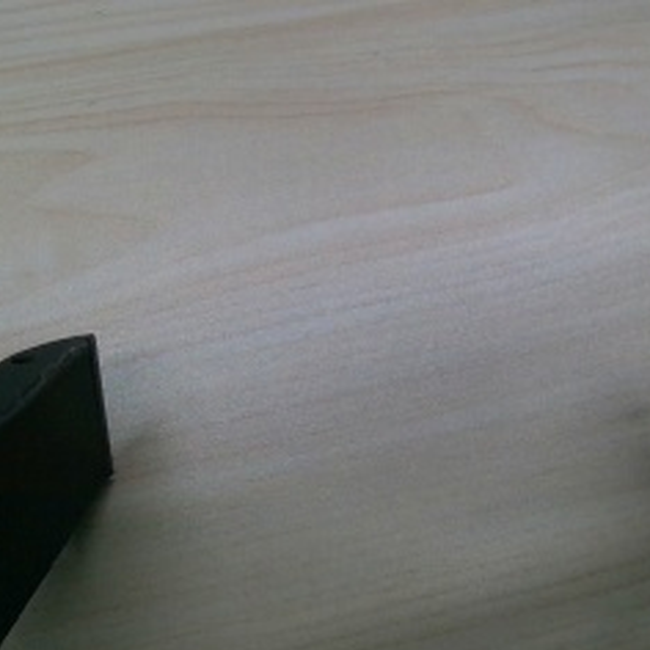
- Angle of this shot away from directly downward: 25°
